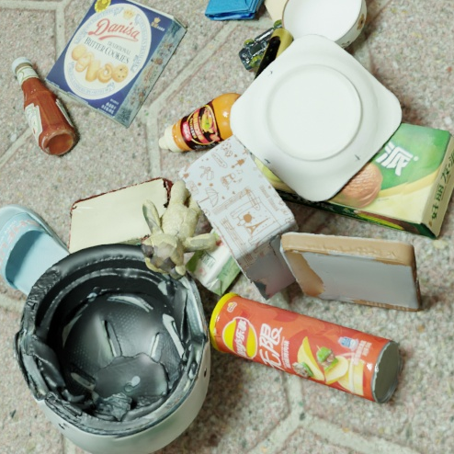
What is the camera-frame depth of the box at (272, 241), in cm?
91.7
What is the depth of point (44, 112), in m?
1.33
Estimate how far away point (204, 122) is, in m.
1.13
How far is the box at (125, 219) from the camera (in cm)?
115.7
